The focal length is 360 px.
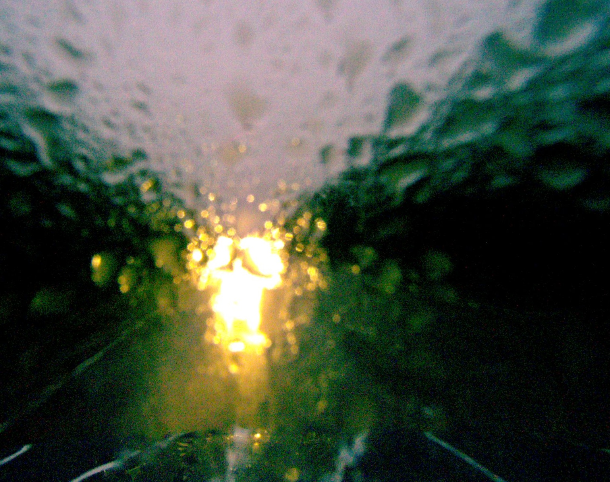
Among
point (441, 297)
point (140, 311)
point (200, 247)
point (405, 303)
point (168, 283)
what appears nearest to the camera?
point (140, 311)

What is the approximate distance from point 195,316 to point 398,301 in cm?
543

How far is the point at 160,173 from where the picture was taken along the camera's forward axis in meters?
64.5

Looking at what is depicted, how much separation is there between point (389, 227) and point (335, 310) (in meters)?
19.0

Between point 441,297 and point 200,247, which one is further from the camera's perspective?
point 200,247

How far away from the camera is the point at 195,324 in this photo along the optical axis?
7.42m

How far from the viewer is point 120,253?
71.2 feet

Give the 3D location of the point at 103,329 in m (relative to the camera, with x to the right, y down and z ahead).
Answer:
(-4.20, 1.85, 6.93)

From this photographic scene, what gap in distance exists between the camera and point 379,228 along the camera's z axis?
96.8ft

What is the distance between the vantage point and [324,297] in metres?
11.2

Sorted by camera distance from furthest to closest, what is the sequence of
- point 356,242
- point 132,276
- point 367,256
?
1. point 356,242
2. point 367,256
3. point 132,276

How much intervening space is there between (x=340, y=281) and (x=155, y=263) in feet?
59.9

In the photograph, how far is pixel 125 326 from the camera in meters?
7.39

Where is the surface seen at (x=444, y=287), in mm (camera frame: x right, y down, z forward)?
(4648, 1606, 13319)

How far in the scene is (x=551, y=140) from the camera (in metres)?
17.5

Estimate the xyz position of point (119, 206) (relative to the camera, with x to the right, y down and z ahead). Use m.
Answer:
(-14.89, -2.81, 27.11)

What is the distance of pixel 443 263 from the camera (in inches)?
723

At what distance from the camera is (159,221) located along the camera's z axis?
95.4 feet

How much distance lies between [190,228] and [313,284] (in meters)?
51.1

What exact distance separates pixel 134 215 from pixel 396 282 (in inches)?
783

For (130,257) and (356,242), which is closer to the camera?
(130,257)

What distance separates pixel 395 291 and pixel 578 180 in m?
7.88

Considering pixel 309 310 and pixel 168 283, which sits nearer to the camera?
pixel 309 310
